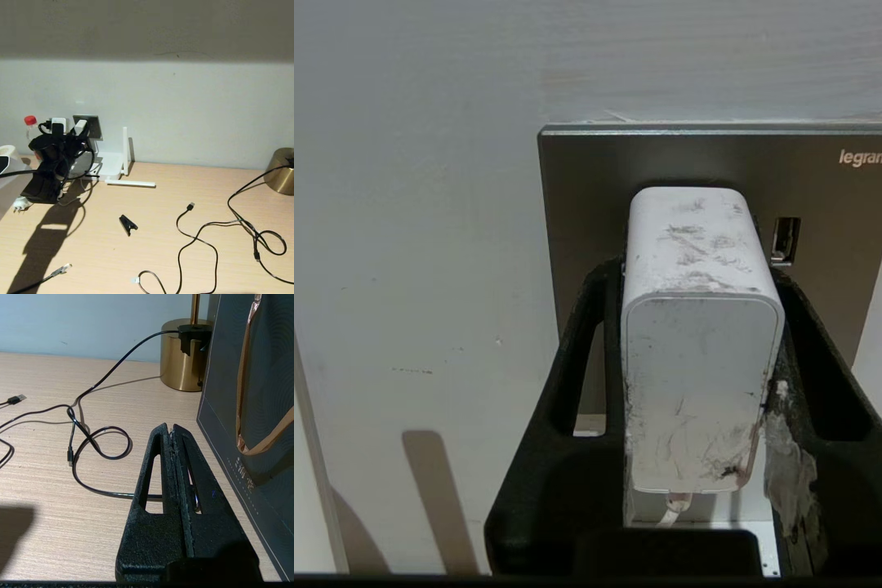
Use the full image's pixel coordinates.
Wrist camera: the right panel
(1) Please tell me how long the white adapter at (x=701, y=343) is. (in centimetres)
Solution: 7.1 cm
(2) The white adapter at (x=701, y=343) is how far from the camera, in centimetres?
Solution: 10.1 cm
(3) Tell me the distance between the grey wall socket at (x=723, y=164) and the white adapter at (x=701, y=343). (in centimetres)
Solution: 4.4 cm
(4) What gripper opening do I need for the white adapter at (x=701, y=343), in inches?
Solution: 1.2 in
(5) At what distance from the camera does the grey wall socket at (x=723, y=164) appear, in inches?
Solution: 4.7 in
